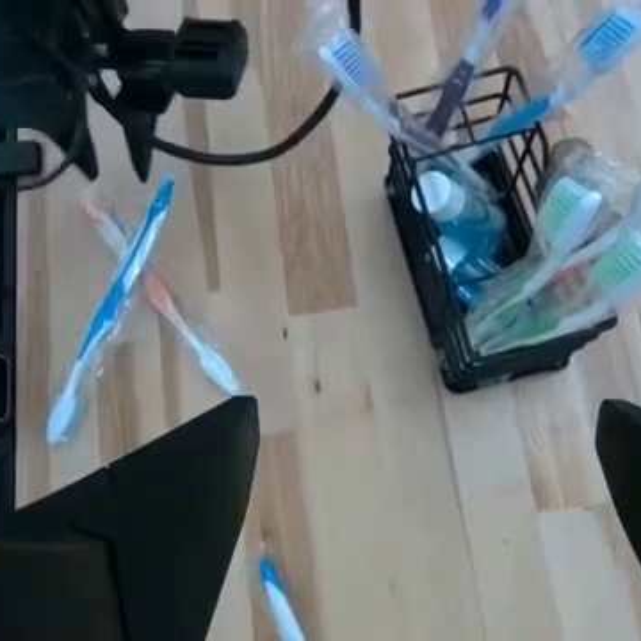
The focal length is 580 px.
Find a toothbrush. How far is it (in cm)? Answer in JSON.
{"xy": [66, 410], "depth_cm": 37.0}
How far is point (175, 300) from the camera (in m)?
0.39
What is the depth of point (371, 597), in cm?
34.0
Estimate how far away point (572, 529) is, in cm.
34.6
